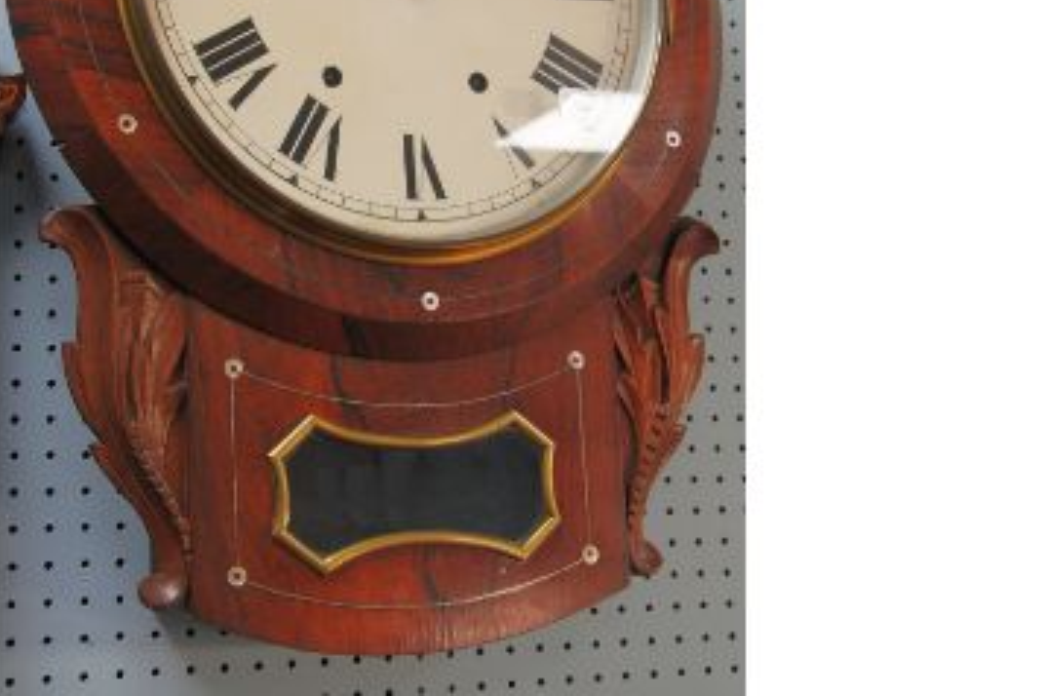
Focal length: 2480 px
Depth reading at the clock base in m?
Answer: Relative to the camera, the clock base sits at a depth of 1.44 metres.
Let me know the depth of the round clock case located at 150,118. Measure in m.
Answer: The depth of the round clock case located at 150,118 is 1.40 metres.
